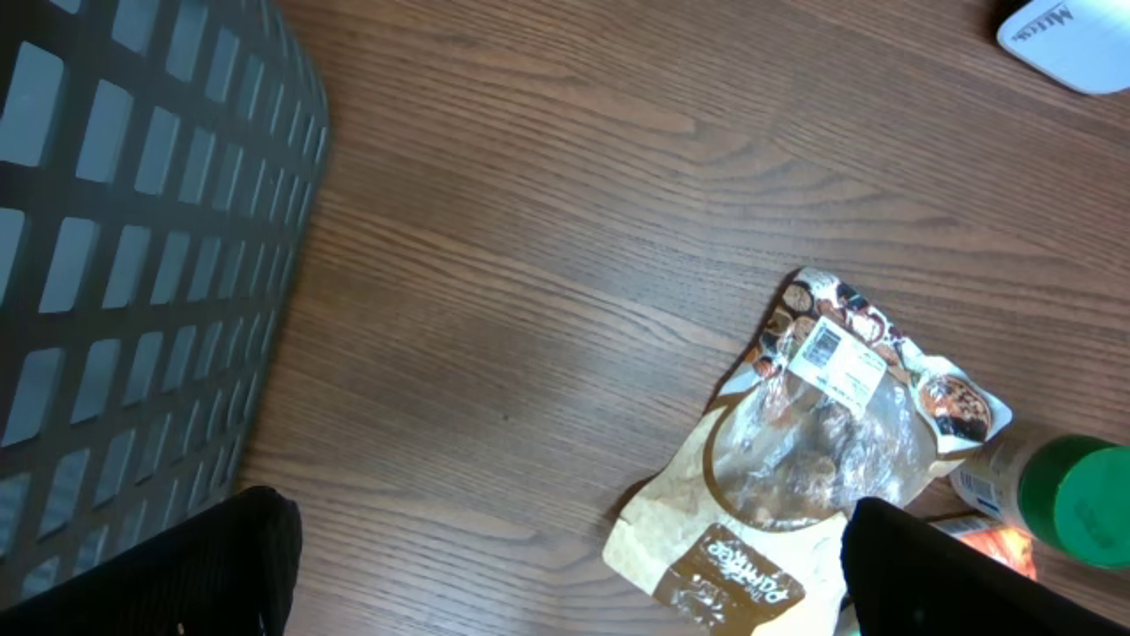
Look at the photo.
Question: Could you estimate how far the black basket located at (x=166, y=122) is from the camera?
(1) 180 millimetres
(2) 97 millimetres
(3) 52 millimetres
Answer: 1

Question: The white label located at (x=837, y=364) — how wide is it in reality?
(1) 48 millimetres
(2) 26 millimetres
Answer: 1

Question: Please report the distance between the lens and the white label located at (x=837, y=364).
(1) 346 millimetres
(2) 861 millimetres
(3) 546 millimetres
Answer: 1

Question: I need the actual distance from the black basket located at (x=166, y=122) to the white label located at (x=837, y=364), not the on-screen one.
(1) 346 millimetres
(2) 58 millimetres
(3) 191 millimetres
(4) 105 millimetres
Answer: 1

